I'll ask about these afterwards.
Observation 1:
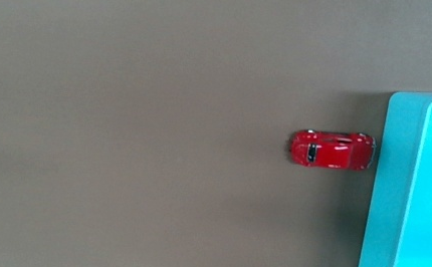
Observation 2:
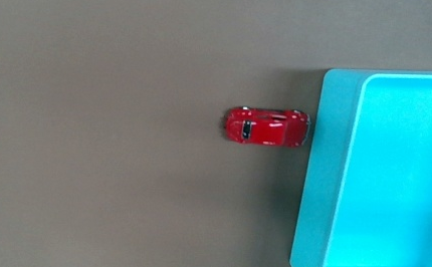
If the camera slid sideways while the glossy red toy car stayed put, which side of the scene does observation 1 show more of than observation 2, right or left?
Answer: left
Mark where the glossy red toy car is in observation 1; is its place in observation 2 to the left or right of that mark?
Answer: left
